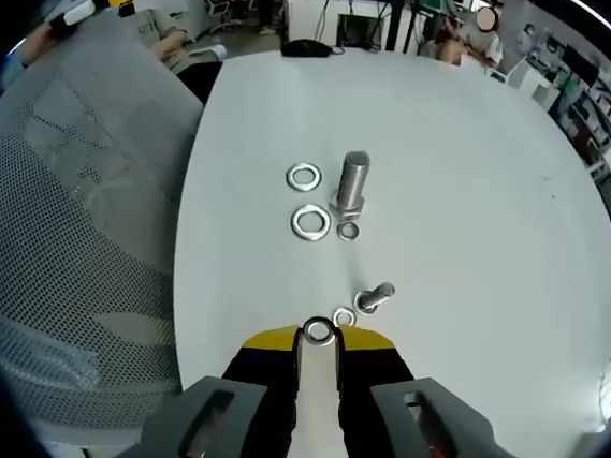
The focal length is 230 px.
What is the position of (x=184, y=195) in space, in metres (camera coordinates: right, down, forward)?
(-0.137, -0.037, 0.229)

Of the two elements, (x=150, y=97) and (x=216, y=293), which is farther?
(x=150, y=97)

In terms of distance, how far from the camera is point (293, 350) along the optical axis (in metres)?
0.084

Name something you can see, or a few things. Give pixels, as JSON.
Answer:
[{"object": "washer", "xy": [319, 331]}]

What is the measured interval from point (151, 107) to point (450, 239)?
1.313 feet

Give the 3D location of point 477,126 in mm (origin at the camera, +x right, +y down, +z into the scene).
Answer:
(305, -183, 286)

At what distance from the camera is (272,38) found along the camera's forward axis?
237.3 cm

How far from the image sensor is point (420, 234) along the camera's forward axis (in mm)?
200

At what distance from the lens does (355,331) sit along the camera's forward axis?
0.094 meters

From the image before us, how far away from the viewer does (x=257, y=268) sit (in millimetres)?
191

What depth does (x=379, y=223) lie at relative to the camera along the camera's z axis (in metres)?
0.206

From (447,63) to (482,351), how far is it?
2.306 ft

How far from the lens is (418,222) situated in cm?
20.5

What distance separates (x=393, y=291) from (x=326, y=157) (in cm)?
17.2

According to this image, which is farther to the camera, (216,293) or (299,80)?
(299,80)

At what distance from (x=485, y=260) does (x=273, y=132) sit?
0.957 feet

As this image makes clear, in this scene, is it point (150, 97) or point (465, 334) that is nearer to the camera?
point (465, 334)

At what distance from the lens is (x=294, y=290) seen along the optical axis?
0.182m
